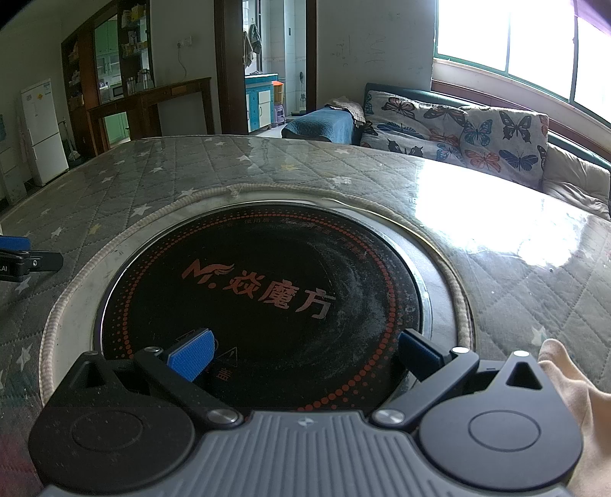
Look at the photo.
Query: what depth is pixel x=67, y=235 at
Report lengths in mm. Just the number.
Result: 243
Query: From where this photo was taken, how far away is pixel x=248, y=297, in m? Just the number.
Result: 0.181
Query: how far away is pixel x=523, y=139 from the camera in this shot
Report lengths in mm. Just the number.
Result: 1120
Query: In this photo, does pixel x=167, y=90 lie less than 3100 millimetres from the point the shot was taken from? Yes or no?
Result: Yes.
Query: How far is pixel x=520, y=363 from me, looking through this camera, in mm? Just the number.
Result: 65
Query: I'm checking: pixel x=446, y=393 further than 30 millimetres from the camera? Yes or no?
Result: Yes.
